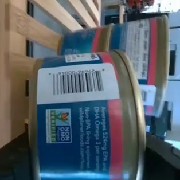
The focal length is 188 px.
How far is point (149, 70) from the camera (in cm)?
16.8
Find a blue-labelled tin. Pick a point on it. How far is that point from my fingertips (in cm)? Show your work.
Where the fingertips would meet: pixel (82, 134), depth: about 10.9 cm
Blue-labelled tin: pixel (87, 126), depth: about 7.6 cm
Forward = object depth - fingertip depth = 7.6 - 10.9 = -3.3 cm
Right of the fingertips: about -0.1 cm
Down from the fingertips: about -0.9 cm
Total distance = sqrt(forward^2 + right^2 + down^2) = sqrt((-3.3)^2 + (-0.1)^2 + (-0.9)^2) = 3.4 cm
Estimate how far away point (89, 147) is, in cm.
7.6
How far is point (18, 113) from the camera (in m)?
0.12
